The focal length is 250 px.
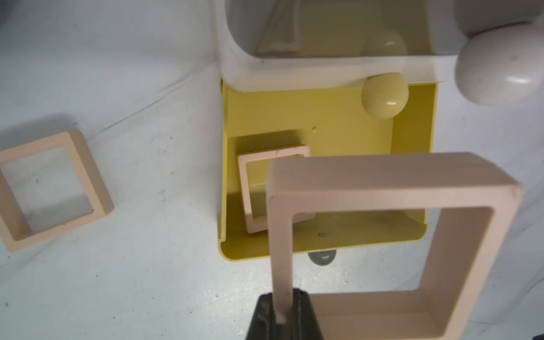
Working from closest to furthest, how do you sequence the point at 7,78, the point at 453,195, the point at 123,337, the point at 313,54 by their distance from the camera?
the point at 453,195 → the point at 313,54 → the point at 7,78 → the point at 123,337

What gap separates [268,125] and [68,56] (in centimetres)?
17.2

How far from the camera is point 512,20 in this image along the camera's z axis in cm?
7.8

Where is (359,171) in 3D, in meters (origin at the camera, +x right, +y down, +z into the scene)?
(0.028, 0.000, 0.079)

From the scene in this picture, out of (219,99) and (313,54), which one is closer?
(313,54)

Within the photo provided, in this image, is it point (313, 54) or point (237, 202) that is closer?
point (313, 54)

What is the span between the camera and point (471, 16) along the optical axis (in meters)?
0.073

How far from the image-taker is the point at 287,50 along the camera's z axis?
0.298ft

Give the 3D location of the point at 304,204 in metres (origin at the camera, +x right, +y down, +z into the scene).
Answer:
(0.010, 0.009, 0.073)

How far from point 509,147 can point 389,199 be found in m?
0.401

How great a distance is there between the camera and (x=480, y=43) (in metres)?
0.087

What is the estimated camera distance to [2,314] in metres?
0.211

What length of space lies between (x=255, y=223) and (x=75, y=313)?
174mm

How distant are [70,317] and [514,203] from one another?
313 millimetres

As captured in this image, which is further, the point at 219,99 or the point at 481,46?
the point at 219,99

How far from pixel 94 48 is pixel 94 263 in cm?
17.2

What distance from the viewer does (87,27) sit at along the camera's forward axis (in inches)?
7.84

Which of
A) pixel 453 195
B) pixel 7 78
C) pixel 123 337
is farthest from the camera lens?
pixel 123 337

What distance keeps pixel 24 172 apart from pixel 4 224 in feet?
0.128

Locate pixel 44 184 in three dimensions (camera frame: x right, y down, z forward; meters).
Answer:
(-0.186, 0.011, 0.207)

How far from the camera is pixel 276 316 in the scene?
0.082 m

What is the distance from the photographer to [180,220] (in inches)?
9.34

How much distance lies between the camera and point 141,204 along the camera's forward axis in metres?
0.227
